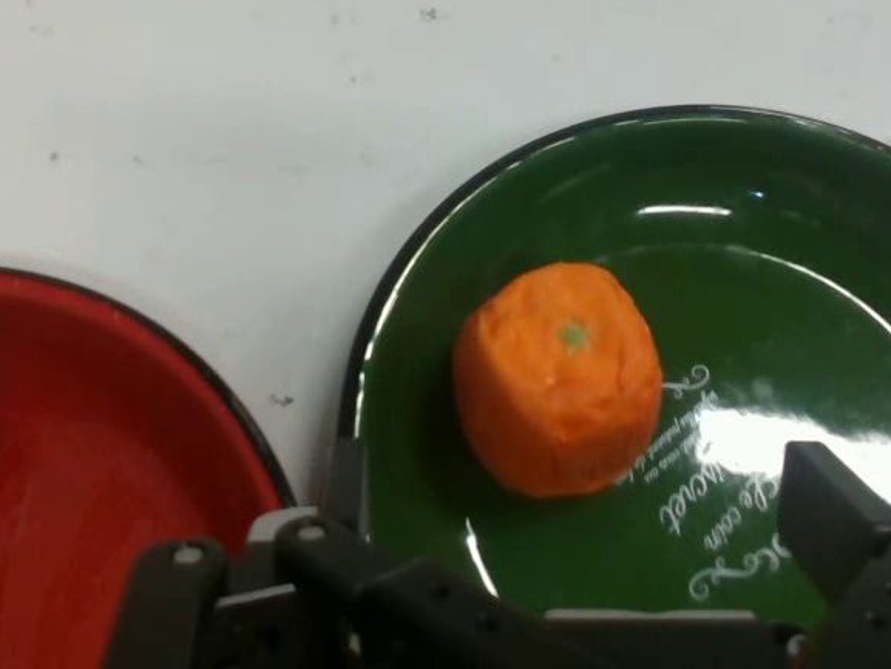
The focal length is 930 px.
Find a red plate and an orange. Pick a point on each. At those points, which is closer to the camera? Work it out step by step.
Red plate: pixel (90, 501), depth ≈ 28.0 cm
Orange: pixel (558, 379), depth ≈ 24.3 cm
Depths: 24.3 < 28.0
Closer: orange
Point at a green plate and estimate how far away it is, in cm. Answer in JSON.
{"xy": [430, 376], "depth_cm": 28.4}
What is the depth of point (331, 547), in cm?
12.5
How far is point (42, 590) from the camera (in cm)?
27.2
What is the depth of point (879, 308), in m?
0.299
